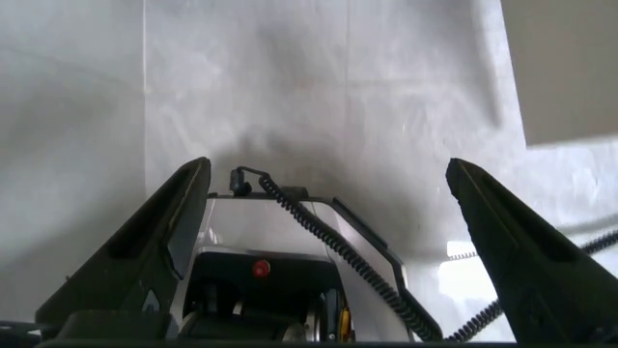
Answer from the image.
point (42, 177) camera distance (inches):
25
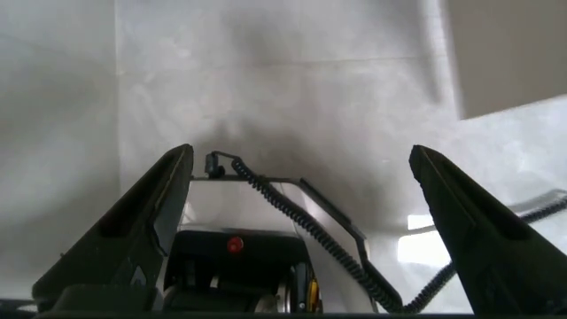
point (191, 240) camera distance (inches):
22
